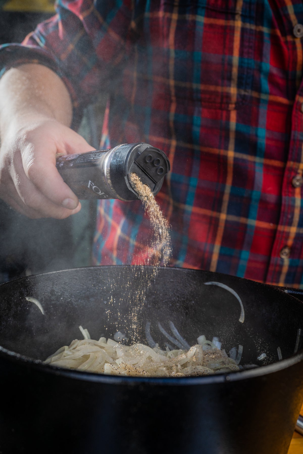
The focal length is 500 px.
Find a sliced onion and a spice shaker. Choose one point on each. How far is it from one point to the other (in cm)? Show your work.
Sliced onion: at (232, 293), depth ≈ 48.8 cm
Spice shaker: at (114, 171), depth ≈ 44.6 cm
Difference across the image ≈ 16.1 cm
Depth difference = 48.8 - 44.6 = 4.2 cm
Distance = √(difference across the image² + depth difference²) = √(16.1² + 4.2²) = 16.6 cm
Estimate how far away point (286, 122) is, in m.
0.638
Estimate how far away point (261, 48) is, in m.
0.631
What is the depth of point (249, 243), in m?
0.669
